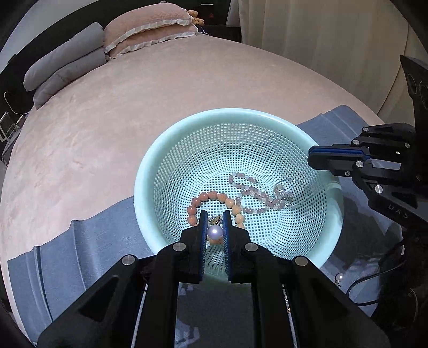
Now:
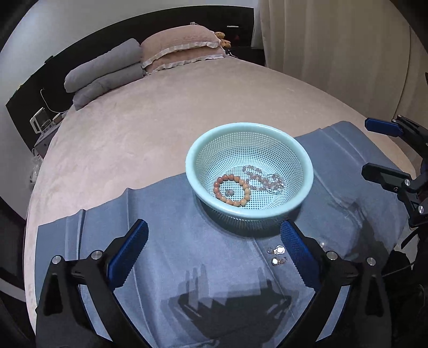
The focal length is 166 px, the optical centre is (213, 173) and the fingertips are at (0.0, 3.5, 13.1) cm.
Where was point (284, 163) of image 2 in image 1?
[288, 167]
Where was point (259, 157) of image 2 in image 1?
[252, 158]
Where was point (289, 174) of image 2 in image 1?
[298, 184]
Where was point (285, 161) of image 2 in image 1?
[289, 163]
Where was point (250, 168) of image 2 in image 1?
[240, 177]
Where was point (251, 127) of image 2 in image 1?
[236, 115]
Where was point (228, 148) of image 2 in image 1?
[205, 148]
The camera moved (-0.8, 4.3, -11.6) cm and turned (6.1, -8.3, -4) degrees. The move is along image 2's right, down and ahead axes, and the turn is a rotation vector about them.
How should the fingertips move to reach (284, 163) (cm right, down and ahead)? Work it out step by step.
In image 1: (288, 167)
Lens distortion: small
Without the rotation = (288, 167) rotated by (-6.1, 8.3, 4) degrees = (319, 192)
Shift in x = 319 − 284 = 35 px
Pixels from centre = 319 − 213 = 106 px
Depth = (focal length × move right − pixels from centre × move ahead) / shift = (166 × (-0.8) − 106 × (-11.6)) / 35 = (-132.8 − (-1229.6)) / 35 = 1096.8 / 35 = 31.3 cm
Right of the camera ≈ 14.5 cm
Down from the camera ≈ -2.0 cm
From the fingertips = (right, down, depth) − fingertips = (14.5, -2.0, 31.3) − (0.0, 3.5, 13.1) = (14.5, -5.5, 18.2) cm
Between the fingers? no
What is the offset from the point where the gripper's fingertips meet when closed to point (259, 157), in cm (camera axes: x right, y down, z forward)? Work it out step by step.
In image 1: (252, 158)
Lens distortion: small
Without the rotation = (252, 158) rotated by (-6.1, 8.3, 4) degrees = (279, 179)
Shift in y = 179 − 157 = 22 px
Pixels from centre = 179 − 173 = 6 px
Depth = (focal length × move down − pixels from centre × move ahead) / shift = (166 × 4.3 − 6 × (-11.6)) / 22 = (713.8 − (-69.6)) / 22 = 783.4 / 22 = 35.6 cm
Right of the camera ≈ 10.3 cm
Down from the camera ≈ -3.7 cm
From the fingertips = (right, down, depth) − fingertips = (10.3, -3.7, 35.6) − (0.0, 3.5, 13.1) = (10.3, -7.2, 22.5) cm
Between the fingers? no
